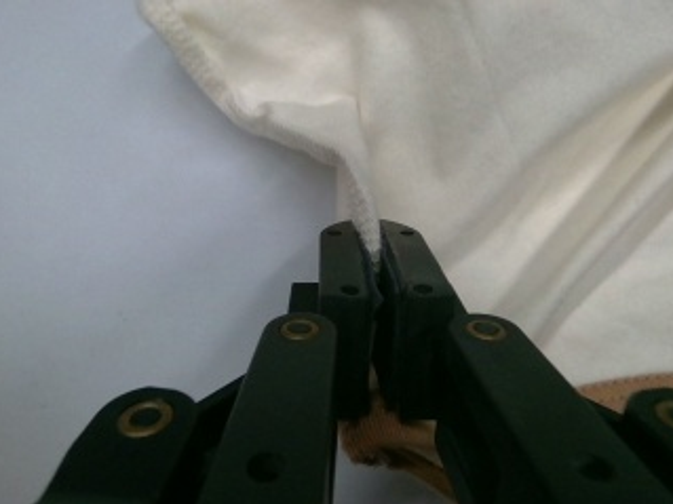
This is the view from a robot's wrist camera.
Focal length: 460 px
sensor-to-bodysuit @ 562,136 distance: 11.8 cm
sensor-to-surface at 262,199 distance: 12.1 cm
sensor-to-surface at 568,203 distance: 11.3 cm
sensor-to-surface at 30,332 distance: 11.2 cm
